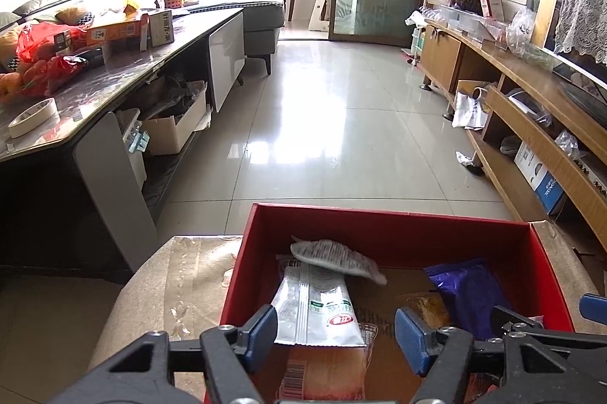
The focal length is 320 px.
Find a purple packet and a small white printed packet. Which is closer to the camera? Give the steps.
Purple packet: pixel (466, 293), depth ≈ 24.5 cm
Small white printed packet: pixel (334, 256), depth ≈ 27.0 cm
Comparison: 24.5 < 27.0
Answer: purple packet
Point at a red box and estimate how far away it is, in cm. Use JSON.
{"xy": [389, 227], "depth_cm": 28.5}
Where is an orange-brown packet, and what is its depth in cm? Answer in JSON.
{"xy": [325, 373], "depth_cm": 20.2}
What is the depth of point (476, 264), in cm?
27.8
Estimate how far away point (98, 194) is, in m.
0.331
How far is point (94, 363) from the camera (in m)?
0.221
